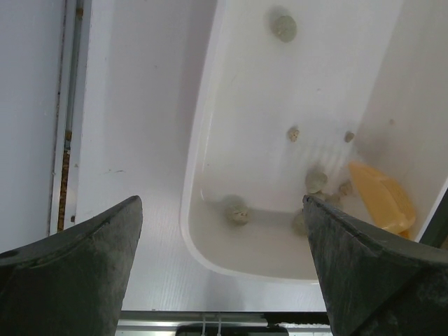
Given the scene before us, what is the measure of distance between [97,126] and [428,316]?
13.38 inches

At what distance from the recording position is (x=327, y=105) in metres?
0.37

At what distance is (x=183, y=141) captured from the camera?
348mm

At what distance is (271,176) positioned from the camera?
38.8 centimetres

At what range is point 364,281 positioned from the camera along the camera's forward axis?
0.08 m

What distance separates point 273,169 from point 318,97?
0.11 meters

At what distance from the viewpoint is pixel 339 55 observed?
354 millimetres

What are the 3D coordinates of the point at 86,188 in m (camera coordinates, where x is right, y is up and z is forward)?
(-0.176, -0.025, 0.343)

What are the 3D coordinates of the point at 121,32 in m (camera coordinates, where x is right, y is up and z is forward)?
(-0.115, 0.151, 0.299)

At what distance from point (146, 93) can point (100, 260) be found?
260 mm

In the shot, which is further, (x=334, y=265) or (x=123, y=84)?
(x=123, y=84)

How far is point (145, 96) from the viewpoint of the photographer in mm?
323

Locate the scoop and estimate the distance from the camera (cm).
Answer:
[378, 198], 34.4 cm

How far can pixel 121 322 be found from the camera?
0.41m

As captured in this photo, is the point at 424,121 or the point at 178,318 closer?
the point at 424,121

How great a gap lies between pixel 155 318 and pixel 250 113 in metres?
0.35

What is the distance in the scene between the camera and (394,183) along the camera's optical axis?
357 millimetres

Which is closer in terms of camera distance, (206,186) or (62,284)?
(62,284)
